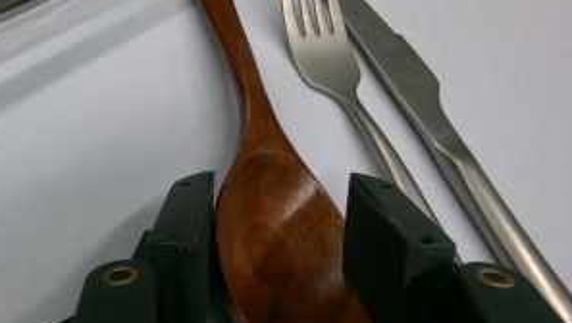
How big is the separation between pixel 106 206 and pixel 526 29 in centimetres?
18.9

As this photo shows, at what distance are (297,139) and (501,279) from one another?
0.08 m

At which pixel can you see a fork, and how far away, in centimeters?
(338, 75), 15.1 centimeters

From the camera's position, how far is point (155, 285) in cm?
6.2

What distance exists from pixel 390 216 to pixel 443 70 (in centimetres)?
11.0

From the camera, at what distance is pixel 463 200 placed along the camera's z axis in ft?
0.45

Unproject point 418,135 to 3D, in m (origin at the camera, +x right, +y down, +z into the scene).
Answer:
(0.045, -0.009, 0.149)

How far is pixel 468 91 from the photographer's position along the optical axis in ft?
0.55

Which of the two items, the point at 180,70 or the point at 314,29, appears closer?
the point at 180,70

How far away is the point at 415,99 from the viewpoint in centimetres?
15.3

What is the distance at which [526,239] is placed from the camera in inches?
5.25

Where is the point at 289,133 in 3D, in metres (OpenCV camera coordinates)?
(0.001, -0.009, 0.136)

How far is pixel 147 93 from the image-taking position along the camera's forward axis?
0.428 feet

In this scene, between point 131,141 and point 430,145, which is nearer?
point 131,141

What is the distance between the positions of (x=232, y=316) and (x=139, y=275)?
0.088ft

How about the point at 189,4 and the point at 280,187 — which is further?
the point at 189,4

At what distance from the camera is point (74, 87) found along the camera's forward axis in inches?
4.92

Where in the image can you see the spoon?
(289, 268)

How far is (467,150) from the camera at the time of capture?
146mm

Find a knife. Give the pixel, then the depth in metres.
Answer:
(422, 112), 0.151 metres
